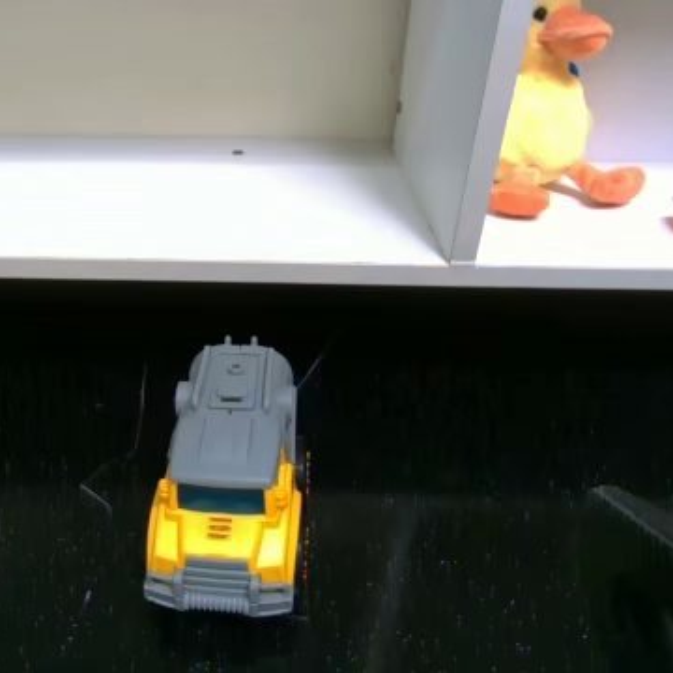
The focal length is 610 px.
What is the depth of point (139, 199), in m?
0.36
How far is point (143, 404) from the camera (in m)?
0.35
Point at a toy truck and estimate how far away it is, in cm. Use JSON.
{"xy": [223, 488], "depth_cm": 22.1}
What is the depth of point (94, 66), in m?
0.43
